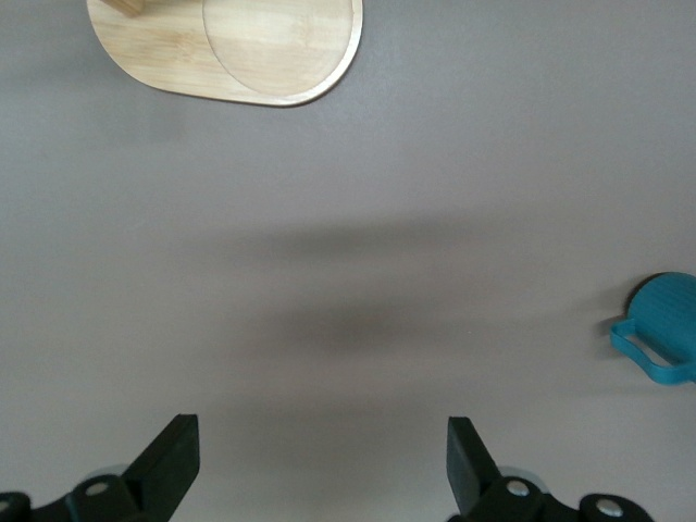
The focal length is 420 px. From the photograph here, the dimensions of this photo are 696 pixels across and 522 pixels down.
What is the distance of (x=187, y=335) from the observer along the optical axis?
42.0 centimetres

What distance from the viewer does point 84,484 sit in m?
0.104

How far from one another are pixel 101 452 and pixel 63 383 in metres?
0.089

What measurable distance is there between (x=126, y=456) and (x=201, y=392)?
4.78 inches

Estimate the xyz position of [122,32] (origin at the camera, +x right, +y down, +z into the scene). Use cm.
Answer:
(-18.7, -19.0, 34.1)

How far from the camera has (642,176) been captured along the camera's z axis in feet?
1.235

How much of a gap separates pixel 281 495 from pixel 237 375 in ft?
0.509

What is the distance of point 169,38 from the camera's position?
1.123ft

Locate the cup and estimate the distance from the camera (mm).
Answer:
(666, 326), 354 mm

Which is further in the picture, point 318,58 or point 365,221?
point 365,221

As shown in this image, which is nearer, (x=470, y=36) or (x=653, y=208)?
(x=470, y=36)

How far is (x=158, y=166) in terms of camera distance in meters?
0.377

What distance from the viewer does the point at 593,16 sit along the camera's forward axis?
34.3 centimetres

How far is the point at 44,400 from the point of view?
0.440 meters

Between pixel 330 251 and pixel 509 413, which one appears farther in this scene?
pixel 509 413

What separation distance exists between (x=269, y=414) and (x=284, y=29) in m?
0.365

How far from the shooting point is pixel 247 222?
0.390 m

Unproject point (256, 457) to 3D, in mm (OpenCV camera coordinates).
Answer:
(-104, 209, 457)
